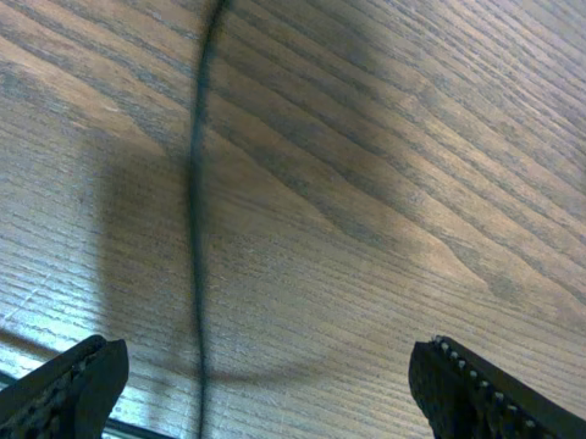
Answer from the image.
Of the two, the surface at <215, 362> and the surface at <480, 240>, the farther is the surface at <480, 240>.
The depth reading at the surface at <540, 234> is twenty centimetres.
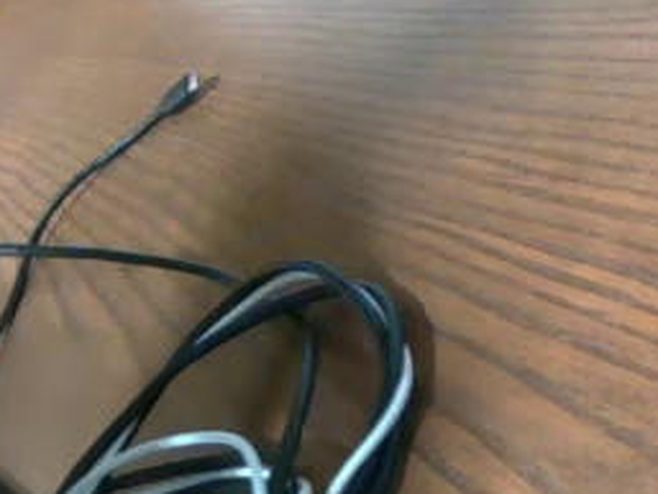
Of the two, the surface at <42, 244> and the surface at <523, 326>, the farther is the surface at <42, 244>.
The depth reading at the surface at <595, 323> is nineteen centimetres.
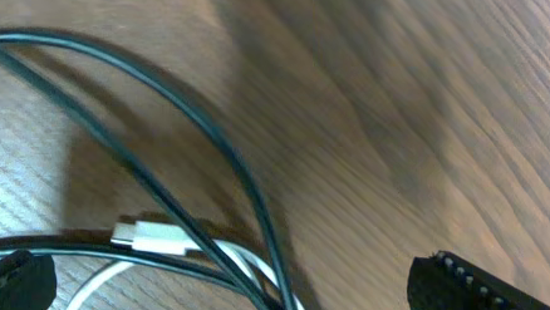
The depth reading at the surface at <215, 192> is fifteen centimetres.
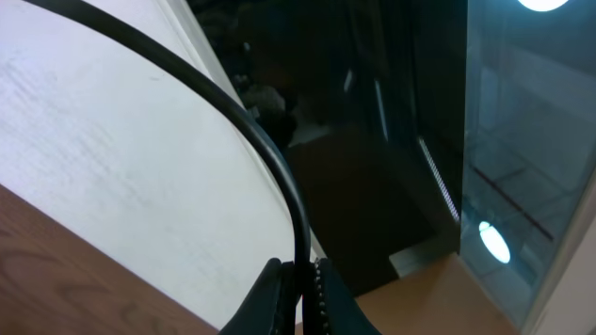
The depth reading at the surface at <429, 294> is ninety-four centimetres.
